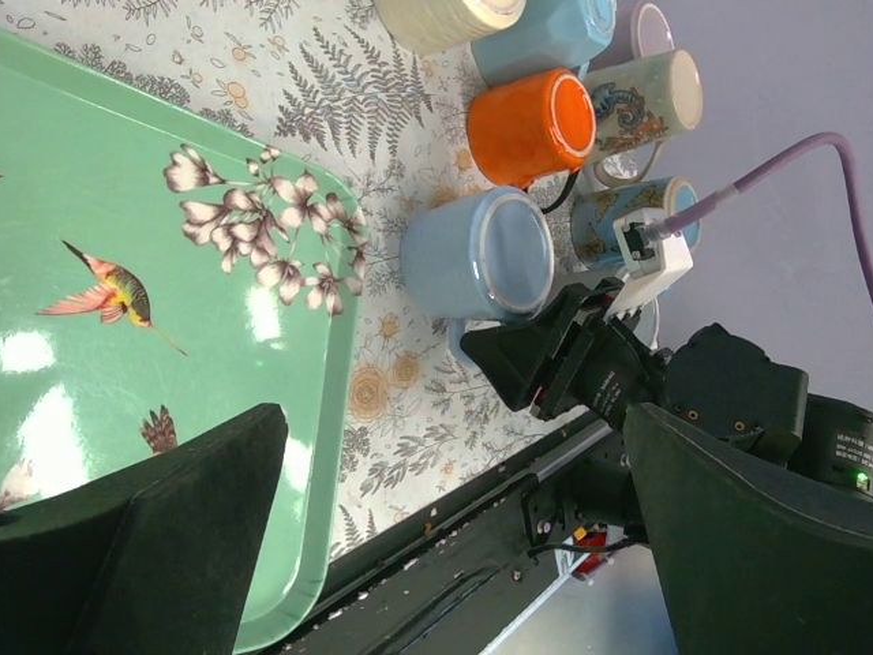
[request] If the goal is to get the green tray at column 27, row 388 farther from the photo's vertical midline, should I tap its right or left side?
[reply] right
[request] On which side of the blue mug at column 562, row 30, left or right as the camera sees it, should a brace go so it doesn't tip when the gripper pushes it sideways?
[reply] right
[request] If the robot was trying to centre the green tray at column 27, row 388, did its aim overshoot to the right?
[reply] yes
